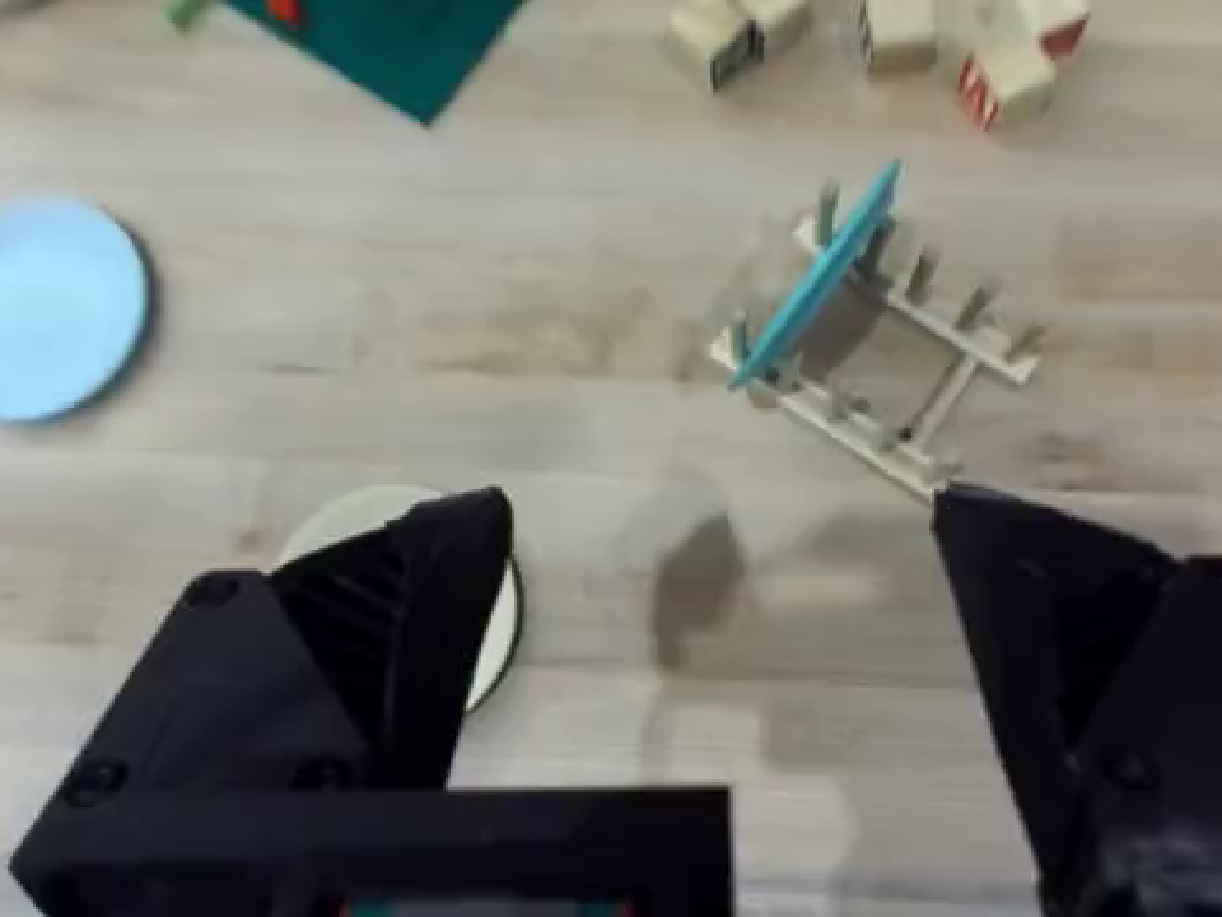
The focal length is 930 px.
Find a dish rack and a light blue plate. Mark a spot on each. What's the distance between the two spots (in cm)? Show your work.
Dish rack: at (912, 370), depth ~ 43.5 cm
Light blue plate: at (31, 304), depth ~ 45.9 cm
Offset in the image plane ~ 43.1 cm
Depth offset = 45.9 - 43.5 = 2.4 cm
Straight-line distance = sqrt(offset in the image plane**2 + depth offset**2) = sqrt(43.1**2 + 2.4**2) = 43.2 cm
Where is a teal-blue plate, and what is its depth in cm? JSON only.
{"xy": [813, 281], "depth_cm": 32.5}
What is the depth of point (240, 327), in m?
0.456
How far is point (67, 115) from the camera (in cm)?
48.2
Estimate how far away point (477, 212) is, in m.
0.460
